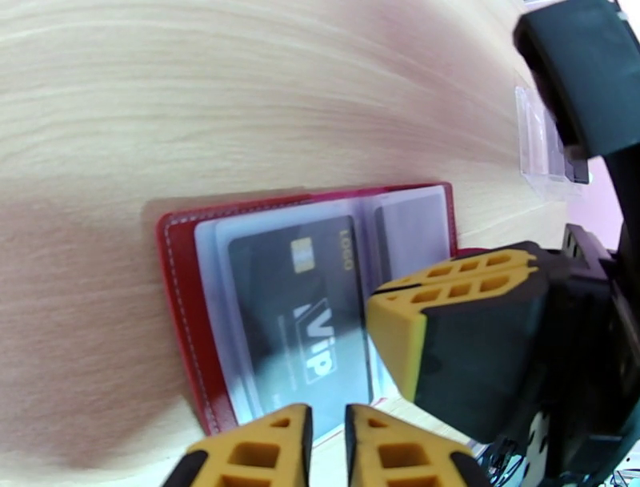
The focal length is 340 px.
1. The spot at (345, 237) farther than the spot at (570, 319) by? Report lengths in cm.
~5.6 cm
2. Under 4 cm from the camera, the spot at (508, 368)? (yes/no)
no
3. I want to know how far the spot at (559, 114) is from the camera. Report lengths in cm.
~7.1 cm
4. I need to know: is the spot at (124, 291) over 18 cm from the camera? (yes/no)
no
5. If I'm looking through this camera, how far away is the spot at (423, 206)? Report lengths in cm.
~15.5 cm
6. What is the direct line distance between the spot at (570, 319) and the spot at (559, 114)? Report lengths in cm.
~5.8 cm
